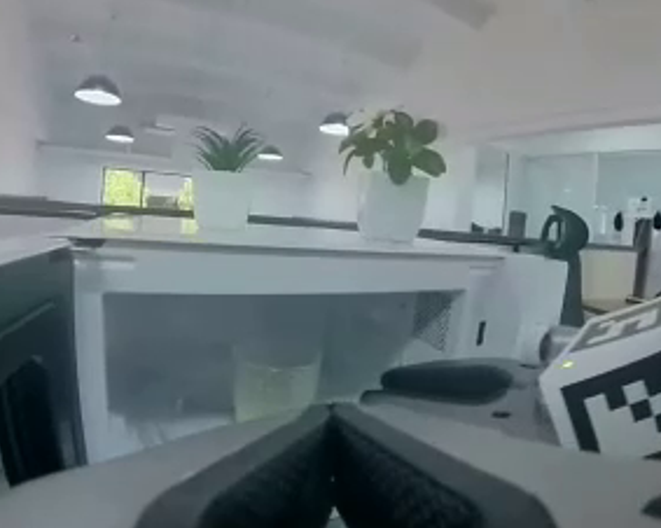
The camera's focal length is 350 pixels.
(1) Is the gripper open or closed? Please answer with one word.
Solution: Closed
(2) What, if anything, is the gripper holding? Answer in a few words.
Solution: Nothing
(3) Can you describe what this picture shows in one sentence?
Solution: A robot gripper faces a white microwave-like box with a container visible inside it and two potted plants on top, in a bright room with hanging lamps.
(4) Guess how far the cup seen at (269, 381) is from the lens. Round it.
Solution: 0.3 m
